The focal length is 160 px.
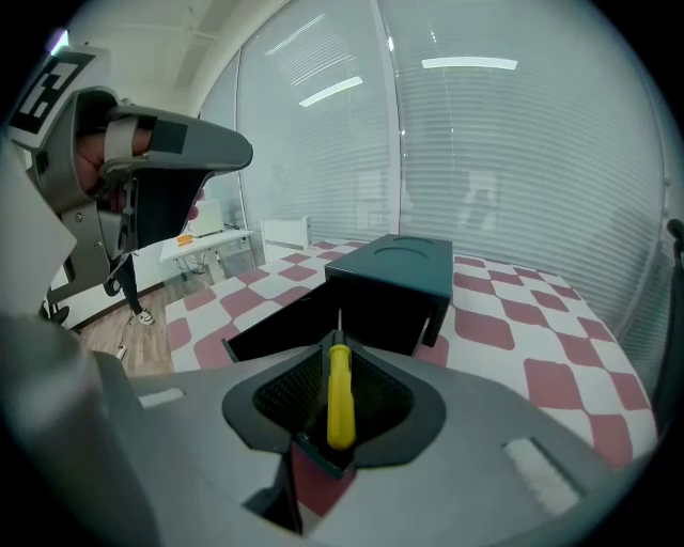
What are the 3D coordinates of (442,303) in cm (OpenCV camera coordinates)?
(9.0, 3.1, 13.1)

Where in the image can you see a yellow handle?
[338, 390]

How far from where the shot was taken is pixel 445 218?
426mm

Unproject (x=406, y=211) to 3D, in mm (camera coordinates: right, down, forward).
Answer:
(205, -191, 484)

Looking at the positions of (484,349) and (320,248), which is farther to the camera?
(320,248)

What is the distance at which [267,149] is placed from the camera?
697 millimetres

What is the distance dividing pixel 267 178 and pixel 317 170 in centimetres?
37.2

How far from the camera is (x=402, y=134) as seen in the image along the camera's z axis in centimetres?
39.0

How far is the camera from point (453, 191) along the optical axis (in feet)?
1.26

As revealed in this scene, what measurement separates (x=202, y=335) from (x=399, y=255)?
11.60 inches

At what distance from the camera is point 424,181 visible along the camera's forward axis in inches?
16.46

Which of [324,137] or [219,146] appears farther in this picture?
[324,137]

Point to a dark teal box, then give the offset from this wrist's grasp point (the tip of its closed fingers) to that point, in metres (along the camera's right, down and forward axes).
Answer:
[392,269], offset (0.065, -0.053, 0.075)

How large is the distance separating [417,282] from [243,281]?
0.33 m

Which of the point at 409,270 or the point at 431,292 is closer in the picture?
the point at 431,292

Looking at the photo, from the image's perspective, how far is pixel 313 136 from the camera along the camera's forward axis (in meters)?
0.54

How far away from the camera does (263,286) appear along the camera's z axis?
0.943 ft

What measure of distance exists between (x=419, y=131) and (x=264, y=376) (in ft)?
1.99

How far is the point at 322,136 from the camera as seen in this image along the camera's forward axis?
0.52m
